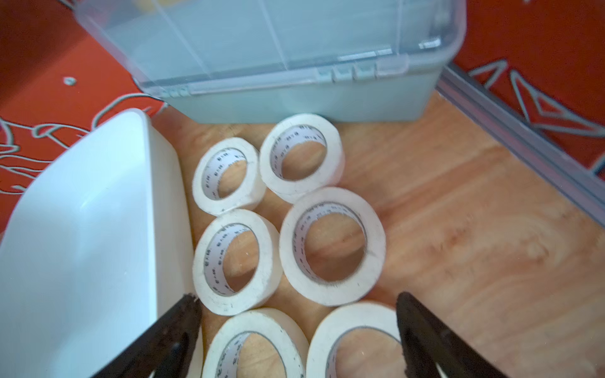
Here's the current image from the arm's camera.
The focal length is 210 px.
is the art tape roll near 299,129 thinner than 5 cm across no
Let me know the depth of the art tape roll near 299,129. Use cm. 30.7 cm
